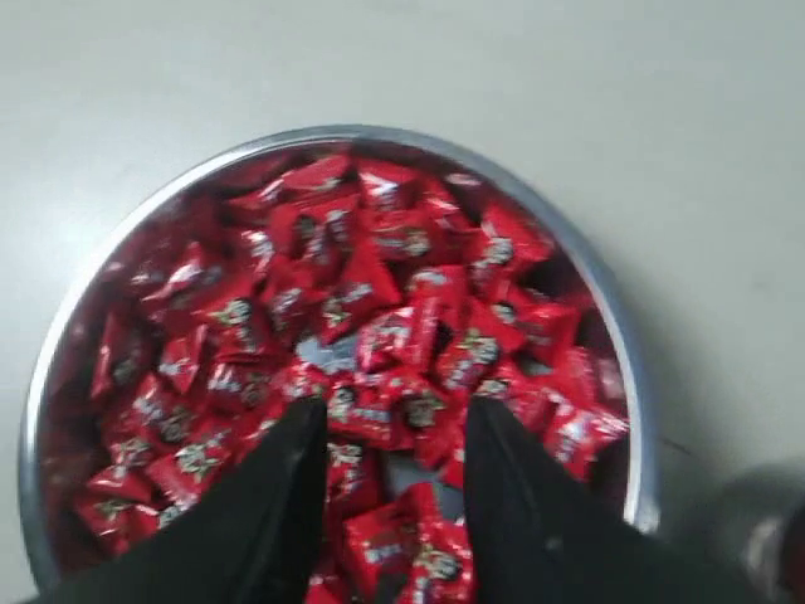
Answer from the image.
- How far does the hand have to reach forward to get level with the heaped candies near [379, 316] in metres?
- 0.132 m in the pointing direction.
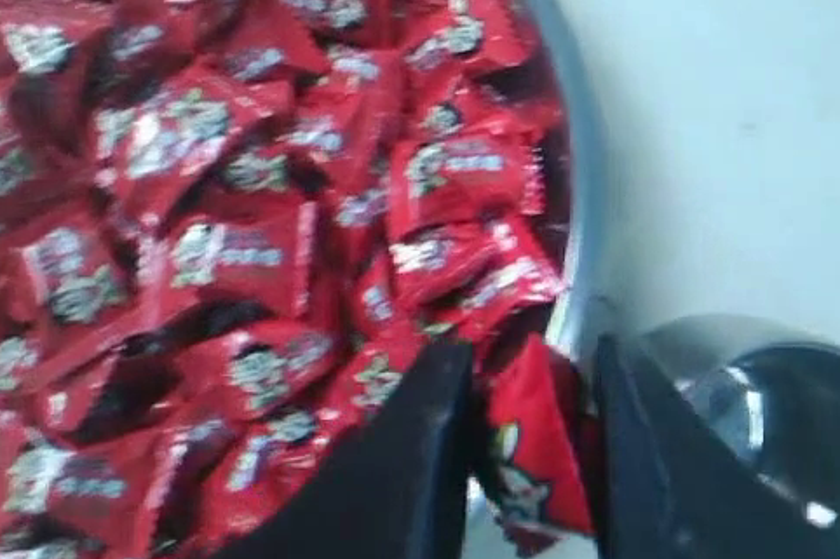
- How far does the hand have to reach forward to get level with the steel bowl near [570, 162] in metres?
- 0.116 m in the pointing direction.
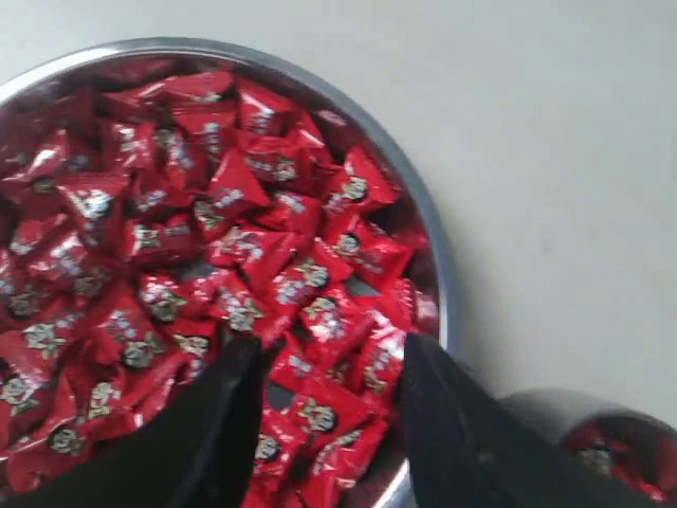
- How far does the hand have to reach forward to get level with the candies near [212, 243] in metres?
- 0.125 m in the pointing direction.
